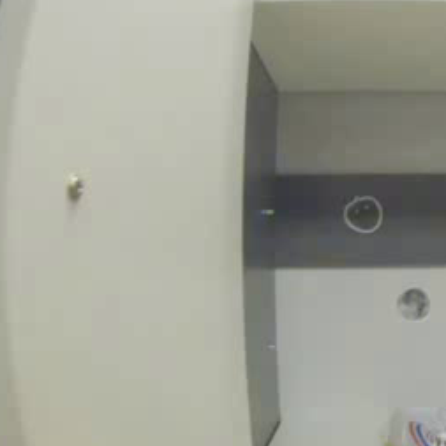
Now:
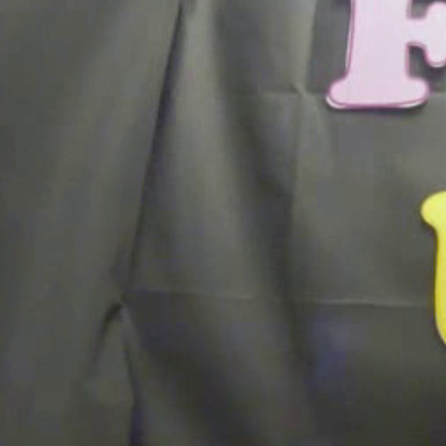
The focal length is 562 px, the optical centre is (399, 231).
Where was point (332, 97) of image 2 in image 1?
hidden
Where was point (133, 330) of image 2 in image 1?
out of view
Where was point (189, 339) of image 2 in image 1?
out of view
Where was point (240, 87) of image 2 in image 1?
hidden
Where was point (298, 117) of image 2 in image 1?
hidden
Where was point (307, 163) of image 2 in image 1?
hidden
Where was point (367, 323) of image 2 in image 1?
hidden
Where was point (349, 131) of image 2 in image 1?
hidden
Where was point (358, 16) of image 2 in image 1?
out of view
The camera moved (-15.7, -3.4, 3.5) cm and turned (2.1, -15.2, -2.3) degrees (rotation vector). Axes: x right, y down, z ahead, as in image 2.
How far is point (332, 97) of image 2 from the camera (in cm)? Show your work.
In image 1: hidden, so can't triangulate
Depth by eye ≈ 108.4 cm
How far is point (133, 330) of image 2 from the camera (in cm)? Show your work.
In image 1: out of view, so can't triangulate
Depth by eye ≈ 101.6 cm
